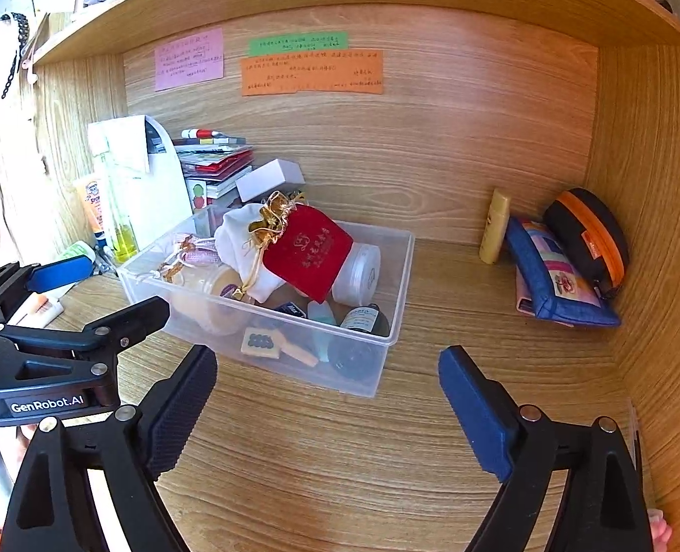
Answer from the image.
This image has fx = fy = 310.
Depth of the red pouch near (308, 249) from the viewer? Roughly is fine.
The estimated depth of the red pouch near (308, 249) from the camera is 257 millimeters.
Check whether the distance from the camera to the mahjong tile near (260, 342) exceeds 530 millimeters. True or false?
false
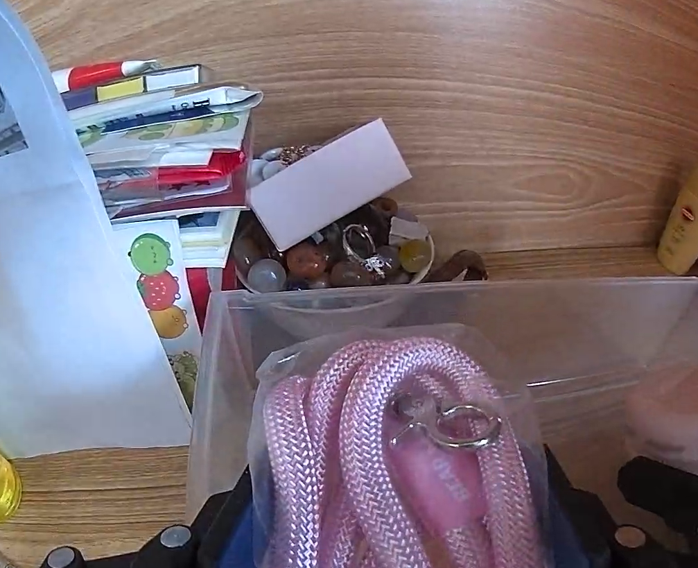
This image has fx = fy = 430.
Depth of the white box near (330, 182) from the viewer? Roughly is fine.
The estimated depth of the white box near (330, 182) from the camera is 190 millimeters.
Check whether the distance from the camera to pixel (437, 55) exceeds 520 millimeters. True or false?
false
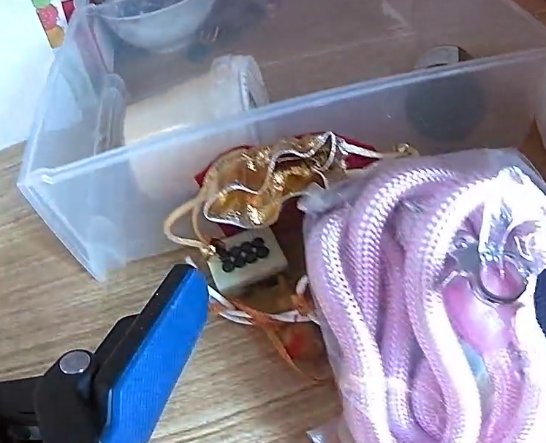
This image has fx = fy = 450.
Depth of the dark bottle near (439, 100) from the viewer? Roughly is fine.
The estimated depth of the dark bottle near (439, 100) from the camera is 181 millimeters.
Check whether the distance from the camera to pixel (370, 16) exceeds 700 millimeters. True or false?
false
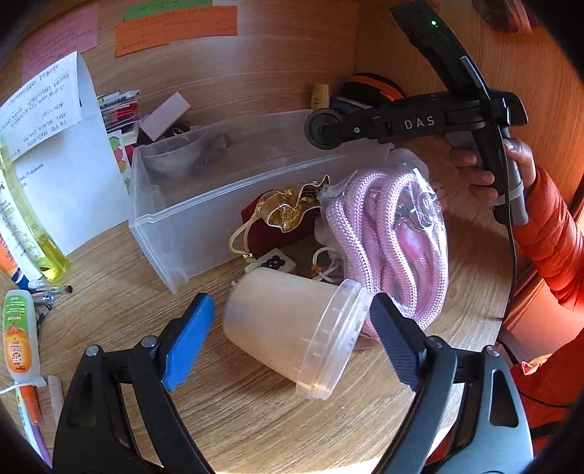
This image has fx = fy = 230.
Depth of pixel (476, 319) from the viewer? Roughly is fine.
The estimated depth of pixel (476, 319) from the camera is 142 millimeters.
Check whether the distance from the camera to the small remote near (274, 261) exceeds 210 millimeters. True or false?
false
